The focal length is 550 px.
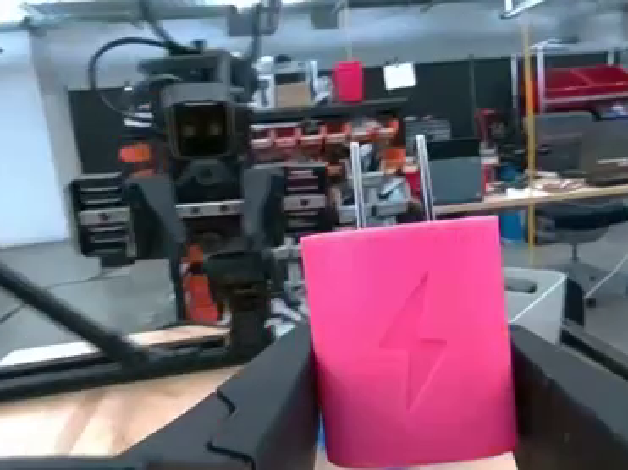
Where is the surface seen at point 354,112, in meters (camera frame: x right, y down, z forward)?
(0.176, -0.516, 2.313)

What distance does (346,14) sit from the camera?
4924mm

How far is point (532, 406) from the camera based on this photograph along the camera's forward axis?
84mm

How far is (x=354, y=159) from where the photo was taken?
225.4 centimetres

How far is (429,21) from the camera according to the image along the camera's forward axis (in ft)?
16.450

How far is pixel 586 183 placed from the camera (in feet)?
8.281

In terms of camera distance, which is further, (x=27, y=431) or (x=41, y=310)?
(x=41, y=310)

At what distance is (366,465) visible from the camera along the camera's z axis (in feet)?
0.276

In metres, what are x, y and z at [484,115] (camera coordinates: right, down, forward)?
(1.508, -1.049, 4.727)

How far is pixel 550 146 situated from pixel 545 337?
2578mm

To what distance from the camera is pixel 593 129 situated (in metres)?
2.714

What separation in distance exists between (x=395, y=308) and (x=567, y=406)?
0.028 metres

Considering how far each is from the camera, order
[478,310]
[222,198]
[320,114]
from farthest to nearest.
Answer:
[320,114], [222,198], [478,310]

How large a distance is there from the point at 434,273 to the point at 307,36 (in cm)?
513.6

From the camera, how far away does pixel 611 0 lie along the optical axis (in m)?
5.114

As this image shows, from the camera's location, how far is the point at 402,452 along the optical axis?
0.083m

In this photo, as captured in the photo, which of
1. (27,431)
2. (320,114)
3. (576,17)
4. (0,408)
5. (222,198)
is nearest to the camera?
(222,198)

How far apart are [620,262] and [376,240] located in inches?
136.81

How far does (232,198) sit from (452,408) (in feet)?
1.128

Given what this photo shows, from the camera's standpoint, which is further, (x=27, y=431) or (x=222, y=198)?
(x=27, y=431)

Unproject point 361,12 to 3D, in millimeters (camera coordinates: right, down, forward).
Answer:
(435, -1998, 4933)

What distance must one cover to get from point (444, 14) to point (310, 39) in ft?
4.183

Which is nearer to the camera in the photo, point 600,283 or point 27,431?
point 27,431
